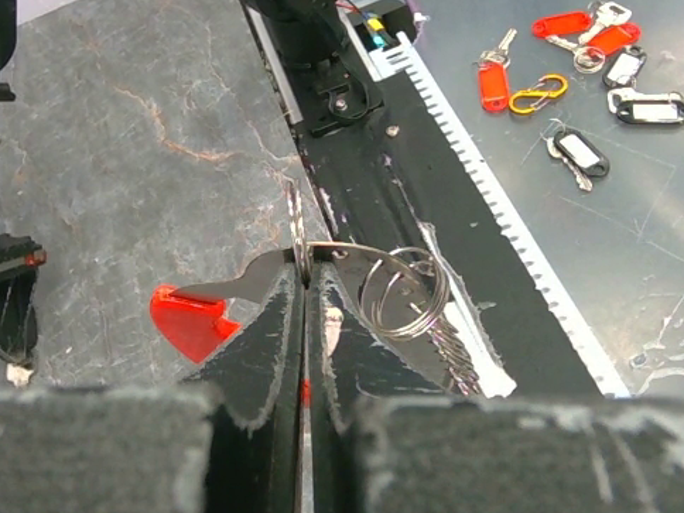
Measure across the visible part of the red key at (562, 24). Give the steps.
True span ~ 5.0 cm
Edges: (532, 30), (592, 19)
Span in pixels = sqrt((592 - 532)**2 + (30 - 19)**2) = 61 px
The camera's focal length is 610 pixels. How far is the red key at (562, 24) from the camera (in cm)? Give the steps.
Depth = focal length * true span / span in pixels = 610 * 5.0 / 61 = 50.0 cm
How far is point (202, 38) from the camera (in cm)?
64.6
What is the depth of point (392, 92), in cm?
53.4
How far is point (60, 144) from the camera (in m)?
0.611
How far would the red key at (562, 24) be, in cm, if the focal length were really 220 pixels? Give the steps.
Depth = focal length * true span / span in pixels = 220 * 5.0 / 61 = 18.0 cm
